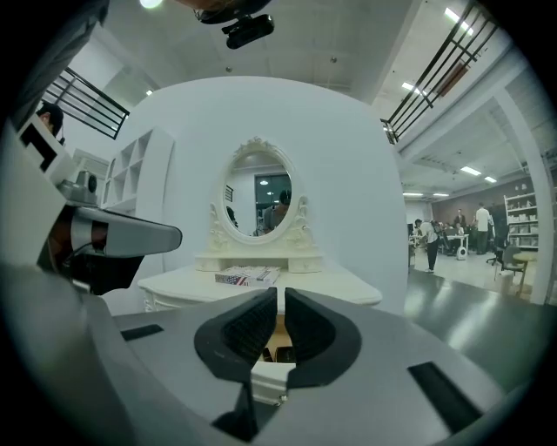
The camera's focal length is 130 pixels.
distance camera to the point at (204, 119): 90 cm
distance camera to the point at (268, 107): 85 cm
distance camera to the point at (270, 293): 10 cm
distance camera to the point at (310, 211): 76 cm
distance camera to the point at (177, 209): 87 cm
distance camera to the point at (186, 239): 84 cm
